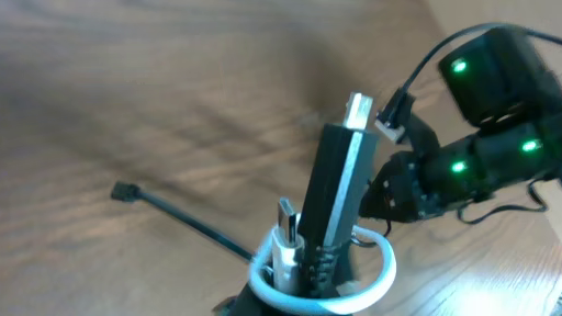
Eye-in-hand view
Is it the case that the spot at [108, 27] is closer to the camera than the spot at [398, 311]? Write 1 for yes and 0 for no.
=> 1
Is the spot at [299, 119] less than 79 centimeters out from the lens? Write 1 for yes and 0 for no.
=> 1
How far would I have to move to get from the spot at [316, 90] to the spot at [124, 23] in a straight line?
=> 26.3 centimeters
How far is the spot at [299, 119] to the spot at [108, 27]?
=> 24.9 centimeters
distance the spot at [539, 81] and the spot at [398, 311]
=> 32.6 centimeters
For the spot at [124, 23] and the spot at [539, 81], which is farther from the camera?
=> The spot at [124, 23]
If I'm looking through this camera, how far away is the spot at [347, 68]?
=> 58.6 centimeters
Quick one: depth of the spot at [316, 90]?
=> 52.6 centimeters
